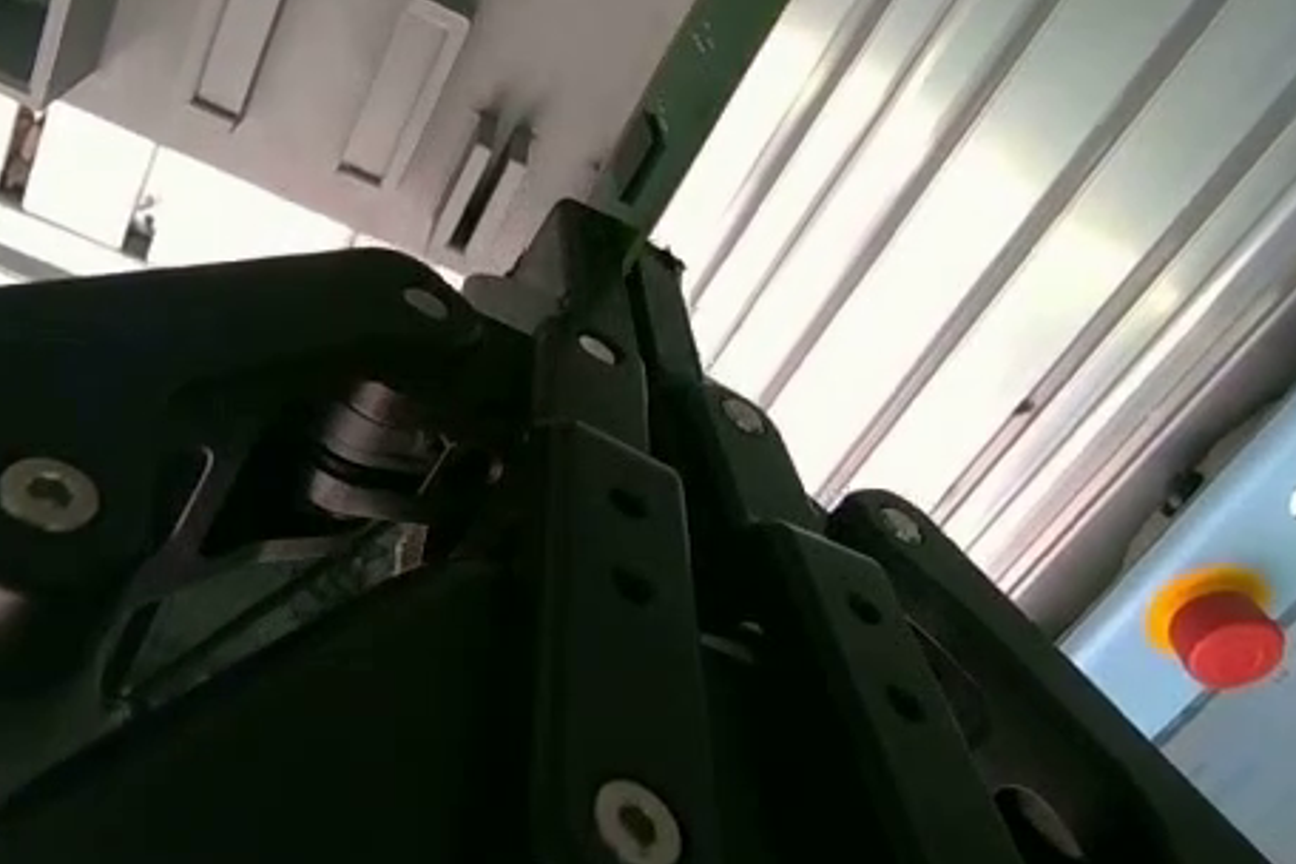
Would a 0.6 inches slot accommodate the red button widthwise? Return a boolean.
False
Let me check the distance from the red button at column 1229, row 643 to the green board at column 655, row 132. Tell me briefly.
approx 11.3 inches
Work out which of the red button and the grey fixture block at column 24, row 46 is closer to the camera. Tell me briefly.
Closer: the grey fixture block
